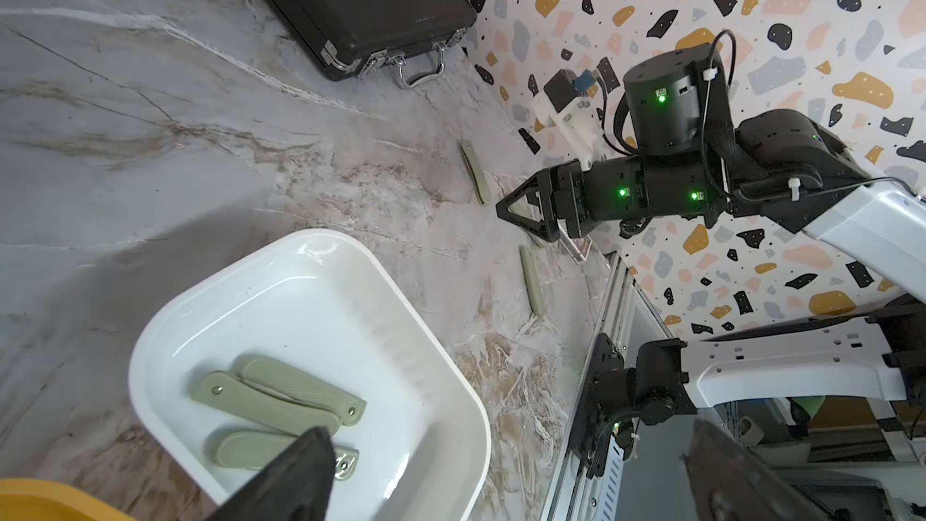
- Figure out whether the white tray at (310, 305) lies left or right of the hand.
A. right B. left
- B
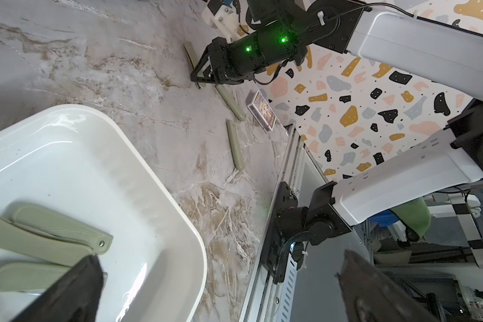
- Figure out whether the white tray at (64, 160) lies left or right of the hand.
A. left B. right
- A
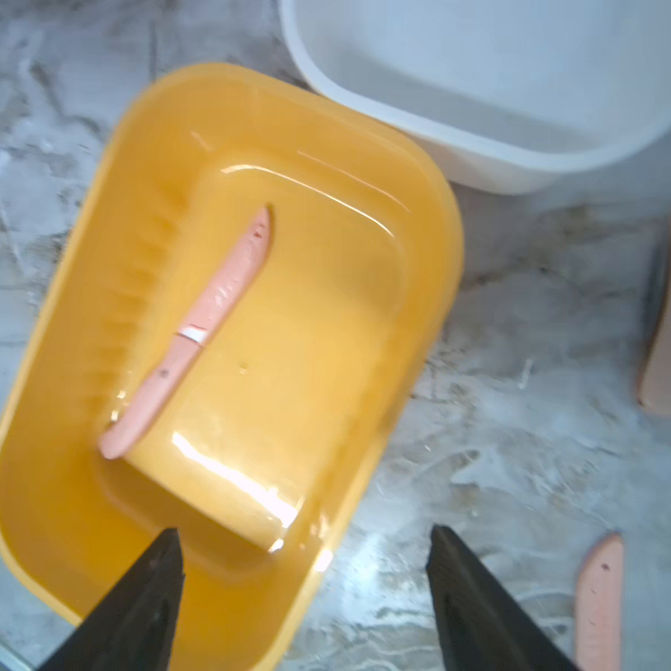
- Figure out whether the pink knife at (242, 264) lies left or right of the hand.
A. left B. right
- A
